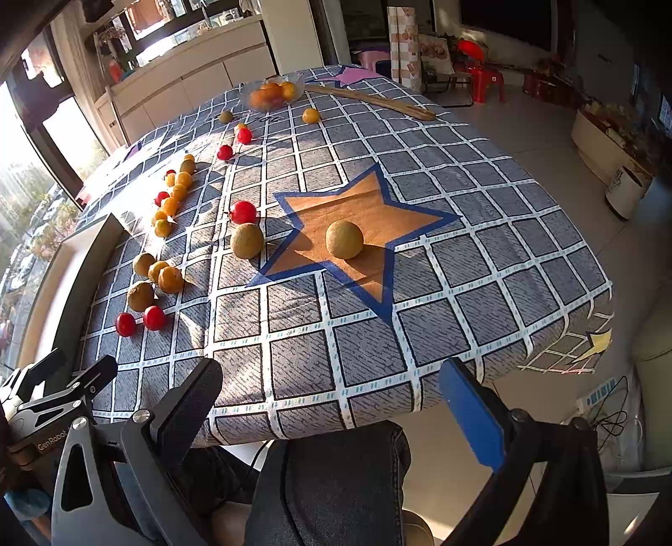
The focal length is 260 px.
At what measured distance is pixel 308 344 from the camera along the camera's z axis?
0.483ft

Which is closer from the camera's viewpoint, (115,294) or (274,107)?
(115,294)

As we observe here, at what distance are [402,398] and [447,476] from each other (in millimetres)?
669

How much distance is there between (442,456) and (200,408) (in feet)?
2.372

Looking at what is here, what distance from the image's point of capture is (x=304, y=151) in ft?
0.874

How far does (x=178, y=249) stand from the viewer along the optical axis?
21.8 cm

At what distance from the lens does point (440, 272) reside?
0.518ft

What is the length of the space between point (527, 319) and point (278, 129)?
366mm

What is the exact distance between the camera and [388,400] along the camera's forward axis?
0.123 meters

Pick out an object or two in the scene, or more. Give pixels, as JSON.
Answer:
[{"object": "clear bowl", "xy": [274, 93]}]

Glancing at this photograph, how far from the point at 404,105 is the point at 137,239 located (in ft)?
1.305

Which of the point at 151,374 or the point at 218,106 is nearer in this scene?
the point at 151,374

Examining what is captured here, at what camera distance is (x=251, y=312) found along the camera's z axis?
0.165 metres

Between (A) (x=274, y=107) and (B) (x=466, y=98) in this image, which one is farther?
(B) (x=466, y=98)

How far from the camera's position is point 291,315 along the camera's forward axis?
0.522ft

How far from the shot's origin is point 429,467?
0.541 meters

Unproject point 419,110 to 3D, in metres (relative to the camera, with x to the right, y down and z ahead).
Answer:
(0.123, -0.243, 0.279)

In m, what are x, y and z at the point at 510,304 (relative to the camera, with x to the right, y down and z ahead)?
(0.115, 0.011, 0.135)
